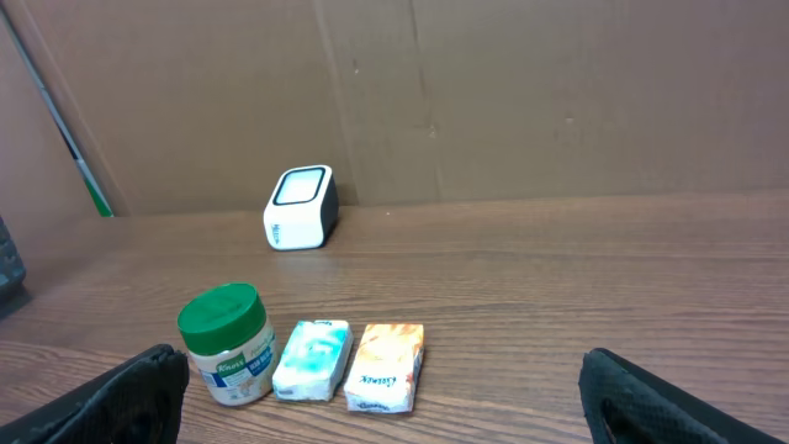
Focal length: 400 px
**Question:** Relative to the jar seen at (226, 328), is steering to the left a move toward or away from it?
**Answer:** Toward

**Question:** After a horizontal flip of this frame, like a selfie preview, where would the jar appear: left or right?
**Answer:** Right

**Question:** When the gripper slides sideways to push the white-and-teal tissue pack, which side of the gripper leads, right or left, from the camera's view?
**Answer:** Left

